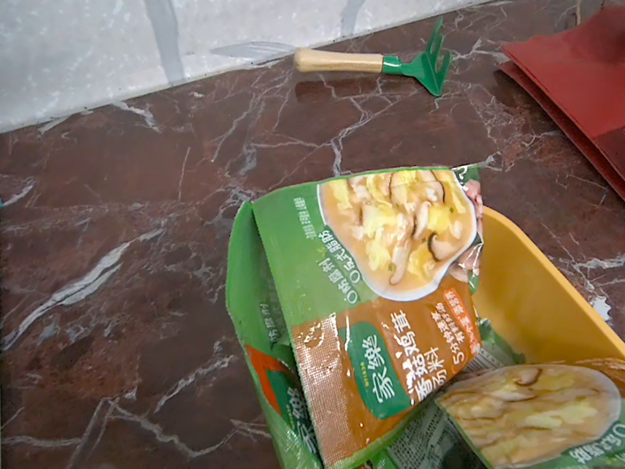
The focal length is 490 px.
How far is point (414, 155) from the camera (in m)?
0.442
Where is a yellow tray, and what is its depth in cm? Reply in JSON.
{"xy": [531, 302], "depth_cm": 30.7}
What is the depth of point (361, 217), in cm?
24.9
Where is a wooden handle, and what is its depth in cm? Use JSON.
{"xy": [312, 62], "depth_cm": 48.5}
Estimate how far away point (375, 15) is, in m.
0.589
